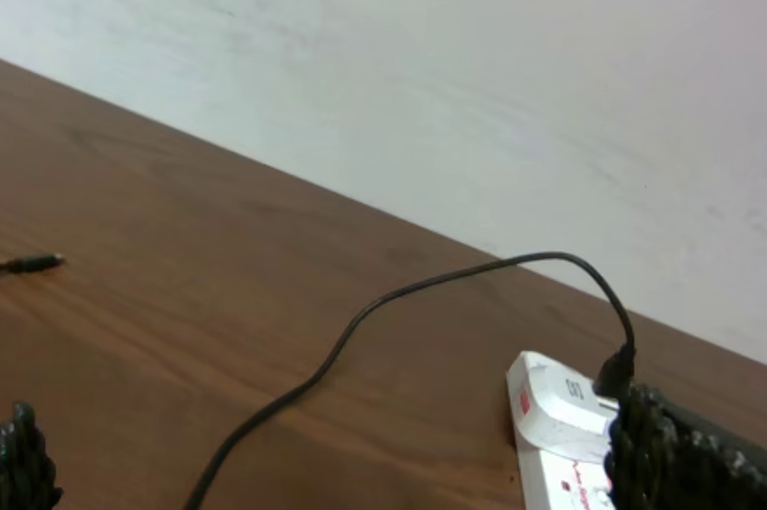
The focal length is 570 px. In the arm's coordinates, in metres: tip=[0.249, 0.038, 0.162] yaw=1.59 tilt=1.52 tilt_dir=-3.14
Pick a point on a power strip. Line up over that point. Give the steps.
Power strip: at (559, 418)
Going straight down, the gripper lands: below the image
Error right in the image ≈ 0.179 m
Error up in the image ≈ 0.174 m
Image right, in the arm's axes = (cos(yaw), sin(yaw)) = (cos(1.59), sin(1.59)) = (-0.019, 1.000)
Image up, in the arm's axes = (-sin(yaw), cos(yaw)) = (-1.000, -0.019)
Move = error right × image right + error up × image up = 0.179 × (-0.019, 1.000) + 0.174 × (-1.000, -0.019) = (-0.177, 0.176) m
Target = tip + move = (0.249, 0.038) + (-0.177, 0.176) = (0.072, 0.214) m
Length of the move = √((-0.177)² + 0.176²) = 0.250 m
Lined up to begin with (within 0.02 m)? 0.250 ≥ 0.02, so no
